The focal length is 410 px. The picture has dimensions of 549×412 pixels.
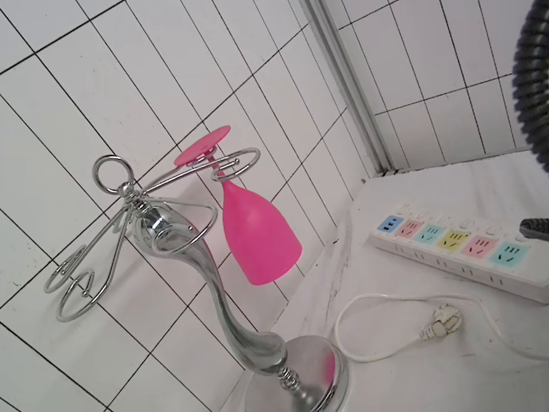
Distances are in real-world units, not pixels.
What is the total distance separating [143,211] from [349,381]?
30.1 centimetres

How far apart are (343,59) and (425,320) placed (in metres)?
0.494

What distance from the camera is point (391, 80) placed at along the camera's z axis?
781 mm

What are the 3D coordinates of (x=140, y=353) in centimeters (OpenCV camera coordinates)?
(-16.9, 17.8, 51.9)

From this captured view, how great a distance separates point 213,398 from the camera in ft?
1.899

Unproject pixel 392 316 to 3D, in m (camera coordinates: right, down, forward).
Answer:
(0.158, 0.138, 0.523)

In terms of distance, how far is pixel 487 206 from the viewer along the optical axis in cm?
58.9

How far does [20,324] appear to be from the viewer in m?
0.441

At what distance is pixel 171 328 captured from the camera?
552 mm

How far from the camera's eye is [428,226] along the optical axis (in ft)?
1.896

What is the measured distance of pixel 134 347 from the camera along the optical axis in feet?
1.693

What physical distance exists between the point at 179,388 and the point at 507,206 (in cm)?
51.5

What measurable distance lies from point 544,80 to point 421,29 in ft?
2.094

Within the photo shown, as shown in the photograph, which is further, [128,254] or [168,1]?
[168,1]

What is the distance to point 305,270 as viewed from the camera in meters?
0.724

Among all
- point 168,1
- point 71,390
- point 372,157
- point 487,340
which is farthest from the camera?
point 372,157

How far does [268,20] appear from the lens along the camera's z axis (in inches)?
28.26

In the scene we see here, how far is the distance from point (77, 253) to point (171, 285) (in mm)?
130

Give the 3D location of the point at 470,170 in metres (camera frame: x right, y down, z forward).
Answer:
(0.325, -0.052, 0.677)

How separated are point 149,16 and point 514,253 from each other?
0.524 m

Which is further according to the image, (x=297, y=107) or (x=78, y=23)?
(x=297, y=107)

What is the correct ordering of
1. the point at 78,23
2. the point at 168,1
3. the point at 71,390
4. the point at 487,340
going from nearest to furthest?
1. the point at 487,340
2. the point at 71,390
3. the point at 78,23
4. the point at 168,1
